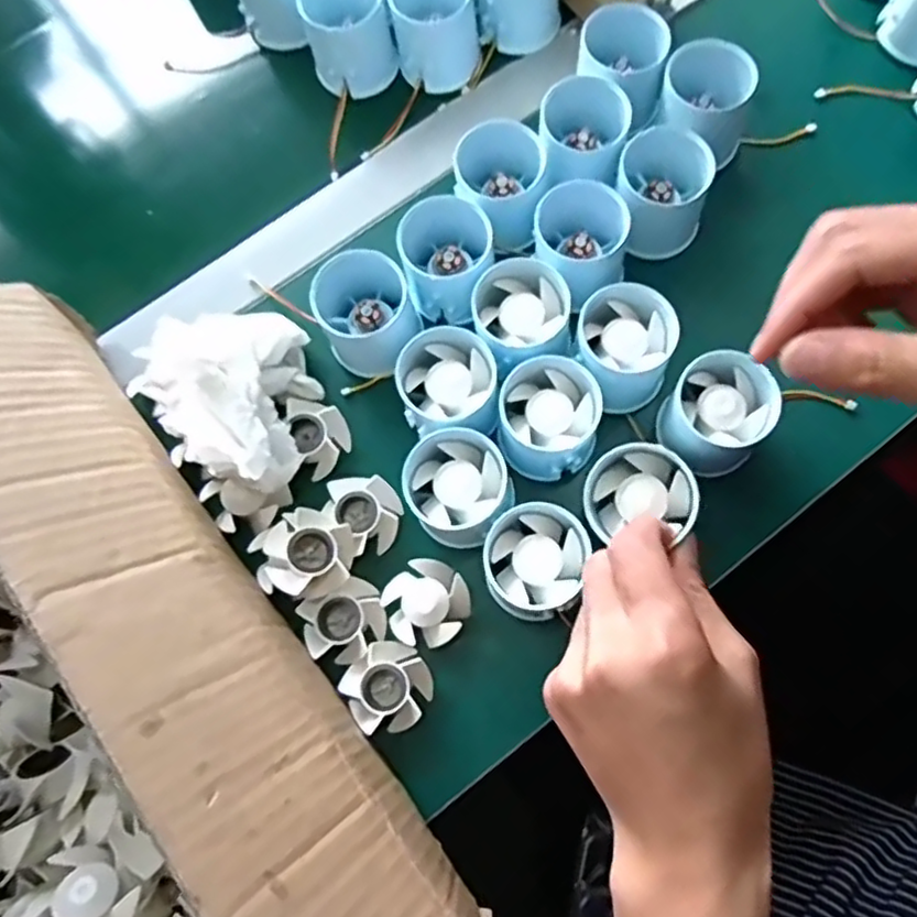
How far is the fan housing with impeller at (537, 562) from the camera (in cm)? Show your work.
Opposite edges: (537, 501), (537, 622)
Physical size ≈ 6.1 cm
Apparent size = 622 - 501 = 121 px
Focal length ≈ 710 px
Distance from the camera = focal length × physical size / apparent size = 710 × 6.1 / 121 = 35.8 cm
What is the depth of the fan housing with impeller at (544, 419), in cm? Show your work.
Opposite edges: (548, 355), (548, 484)
Physical size ≈ 6.9 cm
Apparent size = 484 - 355 = 129 px
Distance from the camera = focal length × physical size / apparent size = 710 × 6.9 / 129 = 38.0 cm
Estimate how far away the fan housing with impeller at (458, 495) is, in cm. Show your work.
Opposite edges: (458, 427), (458, 549)
Physical size ≈ 6.3 cm
Apparent size = 549 - 427 = 122 px
Distance from the camera = focal length × physical size / apparent size = 710 × 6.3 / 122 = 36.7 cm
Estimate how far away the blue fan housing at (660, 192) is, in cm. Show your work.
Opposite edges: (665, 124), (665, 260)
Physical size ≈ 8.0 cm
Apparent size = 260 - 124 = 136 px
Distance from the camera = focal length × physical size / apparent size = 710 × 8.0 / 136 = 41.8 cm
